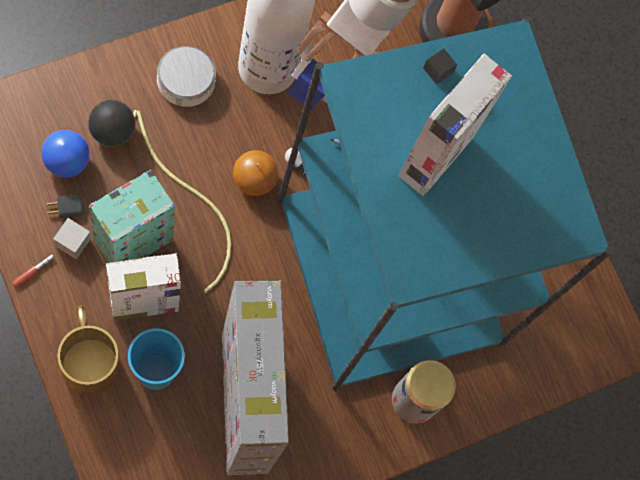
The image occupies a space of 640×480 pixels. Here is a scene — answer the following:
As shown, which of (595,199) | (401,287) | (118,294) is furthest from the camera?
(595,199)

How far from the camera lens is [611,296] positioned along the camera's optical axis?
2.00m

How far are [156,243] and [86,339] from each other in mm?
163

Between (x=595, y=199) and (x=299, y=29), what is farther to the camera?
(x=595, y=199)

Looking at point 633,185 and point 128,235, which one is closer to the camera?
point 128,235

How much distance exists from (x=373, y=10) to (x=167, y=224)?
412mm

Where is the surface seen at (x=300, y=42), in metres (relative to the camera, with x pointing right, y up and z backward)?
(-0.027, 0.272, -1.884)

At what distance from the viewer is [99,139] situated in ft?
6.33

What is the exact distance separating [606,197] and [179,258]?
1.15 meters

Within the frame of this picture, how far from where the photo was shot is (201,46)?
6.664ft

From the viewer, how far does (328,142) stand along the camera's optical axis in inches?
68.68

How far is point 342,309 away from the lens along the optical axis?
75.71 inches

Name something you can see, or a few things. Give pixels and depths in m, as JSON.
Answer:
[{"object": "box", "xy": [254, 378], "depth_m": 1.598}, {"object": "mug", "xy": [88, 358], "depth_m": 1.875}]

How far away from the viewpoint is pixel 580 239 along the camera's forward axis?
1.50 metres

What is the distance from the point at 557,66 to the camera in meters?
2.85

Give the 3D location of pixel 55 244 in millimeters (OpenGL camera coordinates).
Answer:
(-369, -6, -1908)

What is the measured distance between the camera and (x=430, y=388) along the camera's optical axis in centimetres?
179.8

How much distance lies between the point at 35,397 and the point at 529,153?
51.84 inches
